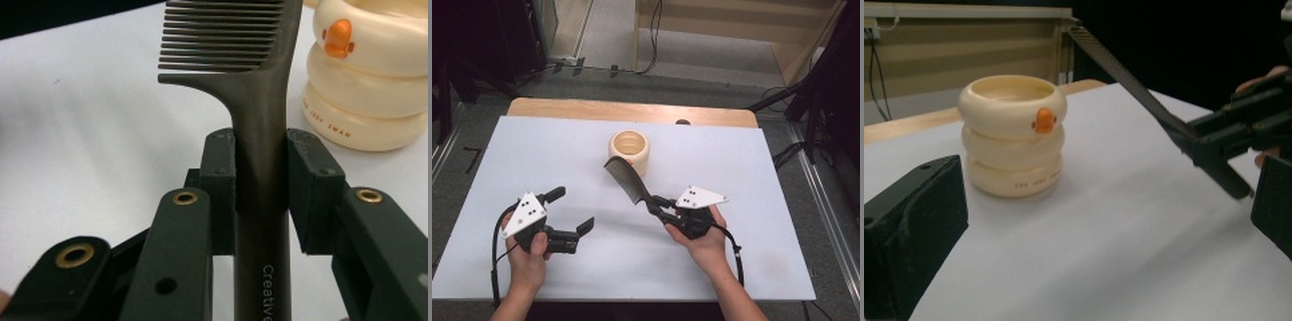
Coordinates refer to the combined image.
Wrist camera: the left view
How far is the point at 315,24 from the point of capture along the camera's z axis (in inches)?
7.54

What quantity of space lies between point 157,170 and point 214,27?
149mm

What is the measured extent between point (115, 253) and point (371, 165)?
7.91 inches

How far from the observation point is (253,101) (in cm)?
8.8

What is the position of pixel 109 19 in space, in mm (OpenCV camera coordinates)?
(-159, -215, 456)

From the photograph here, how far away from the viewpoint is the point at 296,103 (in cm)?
27.0

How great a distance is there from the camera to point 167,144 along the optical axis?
24.5cm

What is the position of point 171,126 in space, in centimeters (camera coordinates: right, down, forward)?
(-3.6, -3.0, 26.2)

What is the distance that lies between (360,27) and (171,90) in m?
0.191

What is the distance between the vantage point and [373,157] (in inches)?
8.50

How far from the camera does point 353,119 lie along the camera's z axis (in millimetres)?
200

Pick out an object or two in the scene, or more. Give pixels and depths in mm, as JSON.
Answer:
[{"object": "comb", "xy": [250, 66], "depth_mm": 89}, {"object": "cup", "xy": [384, 74], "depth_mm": 171}]

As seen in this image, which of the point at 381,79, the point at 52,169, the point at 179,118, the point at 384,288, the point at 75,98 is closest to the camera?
the point at 384,288

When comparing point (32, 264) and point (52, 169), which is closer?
point (32, 264)

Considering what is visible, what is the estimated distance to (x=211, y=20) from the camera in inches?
3.60

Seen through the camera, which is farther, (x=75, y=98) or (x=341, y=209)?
(x=75, y=98)

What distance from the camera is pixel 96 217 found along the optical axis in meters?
0.201

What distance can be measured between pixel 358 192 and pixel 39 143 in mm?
266
